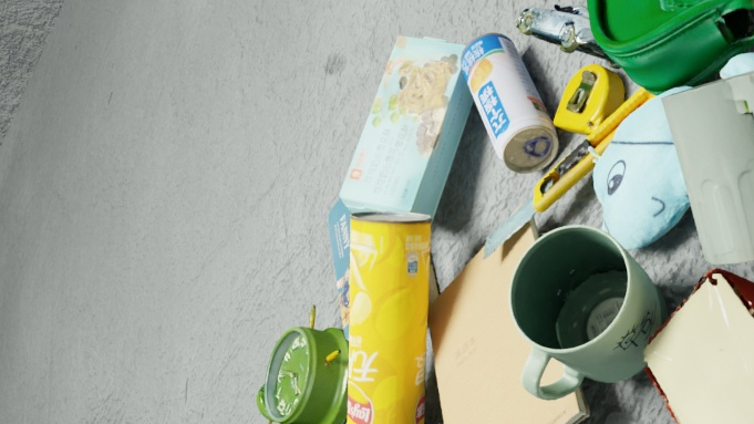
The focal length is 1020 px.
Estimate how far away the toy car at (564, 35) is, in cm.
81.7
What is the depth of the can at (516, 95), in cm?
87.1
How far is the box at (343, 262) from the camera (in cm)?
98.8
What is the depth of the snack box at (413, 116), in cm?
93.6
